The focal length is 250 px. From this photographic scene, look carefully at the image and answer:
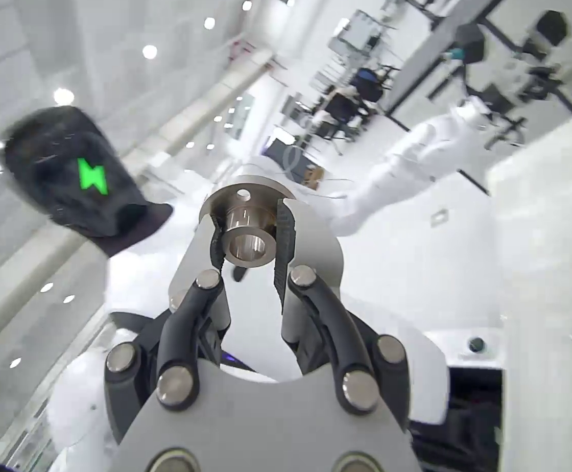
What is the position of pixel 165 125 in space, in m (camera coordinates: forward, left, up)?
(5.304, 2.818, 2.522)

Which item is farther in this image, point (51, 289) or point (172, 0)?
point (51, 289)

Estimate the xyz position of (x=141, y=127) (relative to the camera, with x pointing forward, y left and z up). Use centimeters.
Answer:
(482.6, 310.1, 228.2)

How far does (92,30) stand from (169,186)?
8.737 feet

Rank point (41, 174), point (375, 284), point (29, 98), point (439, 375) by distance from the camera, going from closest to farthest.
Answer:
point (41, 174)
point (439, 375)
point (375, 284)
point (29, 98)

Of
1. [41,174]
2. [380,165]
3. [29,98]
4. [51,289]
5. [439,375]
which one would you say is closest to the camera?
[41,174]

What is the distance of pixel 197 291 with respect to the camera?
8.4 centimetres

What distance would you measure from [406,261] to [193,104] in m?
6.07

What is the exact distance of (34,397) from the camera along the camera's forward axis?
4504mm

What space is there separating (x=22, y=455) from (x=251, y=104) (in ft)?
30.26

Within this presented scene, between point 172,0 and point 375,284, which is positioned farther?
point 172,0

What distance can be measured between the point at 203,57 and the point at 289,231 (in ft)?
23.07

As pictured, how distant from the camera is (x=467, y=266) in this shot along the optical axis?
1.37 metres

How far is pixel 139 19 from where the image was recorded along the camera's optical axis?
11.438 ft

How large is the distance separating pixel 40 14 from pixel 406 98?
165.13 inches

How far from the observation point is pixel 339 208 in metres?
0.66

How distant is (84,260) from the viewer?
185.39 inches

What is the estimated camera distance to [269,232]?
0.421 ft

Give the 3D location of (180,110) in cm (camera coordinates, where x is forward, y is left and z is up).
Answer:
(561.7, 262.5, 306.0)

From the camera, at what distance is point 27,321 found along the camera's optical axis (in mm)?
4053

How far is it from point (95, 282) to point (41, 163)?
20.736 ft

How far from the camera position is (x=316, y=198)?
2.080ft

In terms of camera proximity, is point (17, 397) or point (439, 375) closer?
point (439, 375)
